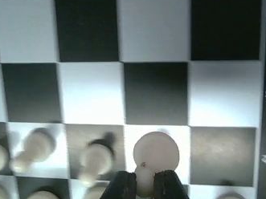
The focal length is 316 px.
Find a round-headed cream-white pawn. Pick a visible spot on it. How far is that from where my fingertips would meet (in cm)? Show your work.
Where the fingertips would meet: at (147, 189), depth: about 9.5 cm
Round-headed cream-white pawn: at (155, 149), depth: about 10.0 cm
Ahead = object depth - fingertip depth = 10.0 - 9.5 = 0.5 cm
Right of the fingertips: about 0.3 cm
Down from the fingertips: about -1.1 cm
Distance = sqrt(ahead^2 + right^2 + down^2) = sqrt(0.5^2 + 0.3^2 + (-1.1)^2) = 1.2 cm
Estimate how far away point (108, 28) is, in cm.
14.5
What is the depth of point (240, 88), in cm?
14.3
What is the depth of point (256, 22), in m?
0.14
